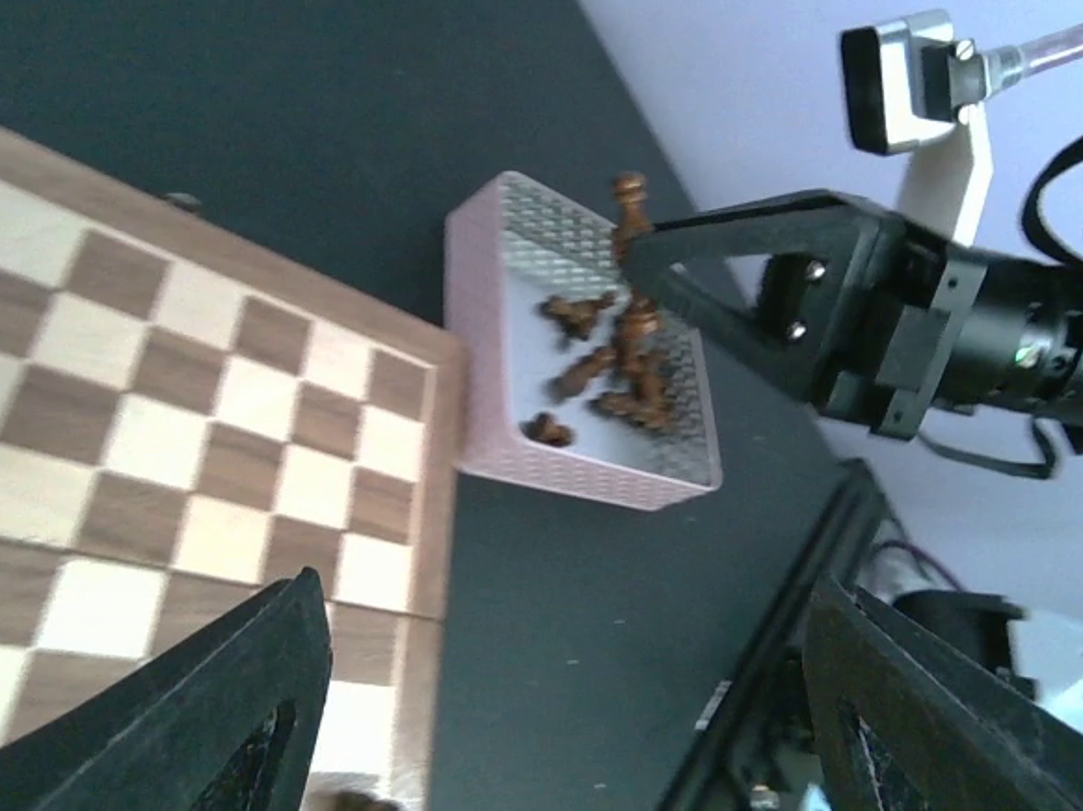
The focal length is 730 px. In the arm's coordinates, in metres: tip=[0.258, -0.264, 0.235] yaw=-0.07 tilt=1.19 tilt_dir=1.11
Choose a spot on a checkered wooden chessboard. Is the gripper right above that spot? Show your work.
Checkered wooden chessboard: pixel (203, 421)
Going straight down, the gripper lands at: (92, 752)
Offset right in the image ≈ -0.006 m (as if seen from straight overhead; perspective puts the point's pixel right of the landing spot)
Offset up in the image ≈ 0.109 m
Image right, in the arm's axes = (cos(yaw), sin(yaw)) = (cos(-0.07), sin(-0.07)) = (0.998, -0.070)
Image up, in the arm's axes = (-sin(yaw), cos(yaw)) = (0.070, 0.998)
Move = offset right · image right + offset up · image up = -0.006 · (0.998, -0.070) + 0.109 · (0.070, 0.998) = (0.002, 0.109) m
New position = tip + move = (0.258, -0.264) + (0.002, 0.109) = (0.260, -0.155) m
Distance to move = √(0.002² + 0.109²) = 0.109 m
Lined up (within 0.02 m)? 0.109 ≥ 0.02, so no
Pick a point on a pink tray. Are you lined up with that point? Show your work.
Pink tray: pixel (521, 244)
Going straight down, the gripper lands at: (92, 752)
Offset right in the image ≈ 0.152 m
Offset up in the image ≈ 0.311 m
Image right, in the arm's axes = (cos(yaw), sin(yaw)) = (cos(-0.07), sin(-0.07)) = (0.998, -0.070)
Image up, in the arm's axes = (-sin(yaw), cos(yaw)) = (0.070, 0.998)
Move = offset right · image right + offset up · image up = 0.152 · (0.998, -0.070) + 0.311 · (0.070, 0.998) = (0.173, 0.300) m
New position = tip + move = (0.258, -0.264) + (0.173, 0.300) = (0.431, 0.036) m
Distance to move = √(0.173² + 0.300²) = 0.346 m
Lined up (within 0.02 m)? 0.346 ≥ 0.02, so no
